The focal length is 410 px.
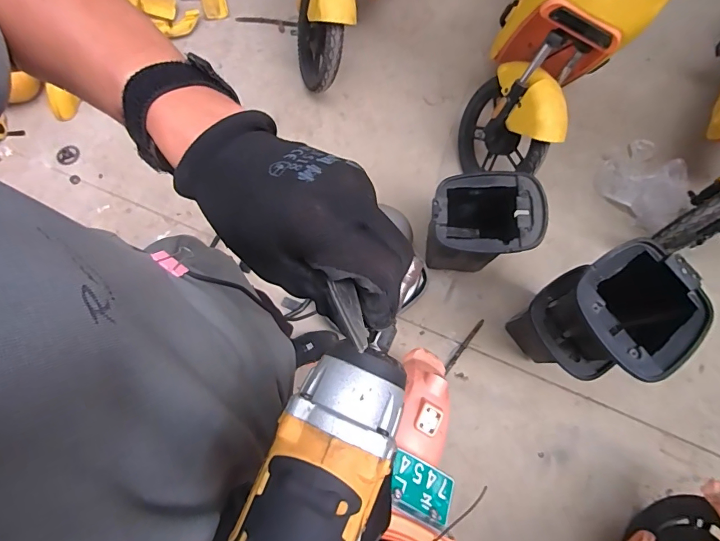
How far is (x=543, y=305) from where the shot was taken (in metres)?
1.089

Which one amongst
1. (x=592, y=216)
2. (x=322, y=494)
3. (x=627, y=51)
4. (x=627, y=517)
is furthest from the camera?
(x=627, y=51)

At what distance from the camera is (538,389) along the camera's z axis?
1.395 metres

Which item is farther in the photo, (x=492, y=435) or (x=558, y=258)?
(x=558, y=258)

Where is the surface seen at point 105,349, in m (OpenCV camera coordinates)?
(-0.132, 0.041, 0.210)

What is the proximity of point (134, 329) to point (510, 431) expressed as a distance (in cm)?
136.8

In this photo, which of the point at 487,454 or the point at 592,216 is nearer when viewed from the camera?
the point at 487,454

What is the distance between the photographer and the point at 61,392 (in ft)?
0.615

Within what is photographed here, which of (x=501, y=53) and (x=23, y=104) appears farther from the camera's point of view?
(x=23, y=104)

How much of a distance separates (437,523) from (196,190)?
789 millimetres

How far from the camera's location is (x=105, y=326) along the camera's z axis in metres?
0.216

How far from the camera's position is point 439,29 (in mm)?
1801

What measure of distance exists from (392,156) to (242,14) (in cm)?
103.9

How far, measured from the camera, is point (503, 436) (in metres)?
1.338

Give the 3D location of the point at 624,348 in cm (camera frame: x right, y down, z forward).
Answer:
(53.1, 15.6, 81.2)

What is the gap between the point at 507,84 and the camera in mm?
1296

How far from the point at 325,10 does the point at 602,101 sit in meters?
1.202

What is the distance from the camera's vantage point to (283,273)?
20.6 centimetres

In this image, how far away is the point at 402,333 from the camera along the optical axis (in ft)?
4.744

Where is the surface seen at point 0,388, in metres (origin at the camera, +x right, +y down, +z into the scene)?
(-0.145, 0.047, 0.164)

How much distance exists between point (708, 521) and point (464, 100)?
5.378ft

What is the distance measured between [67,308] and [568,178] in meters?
1.820

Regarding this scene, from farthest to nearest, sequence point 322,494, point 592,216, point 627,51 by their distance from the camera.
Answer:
1. point 627,51
2. point 592,216
3. point 322,494
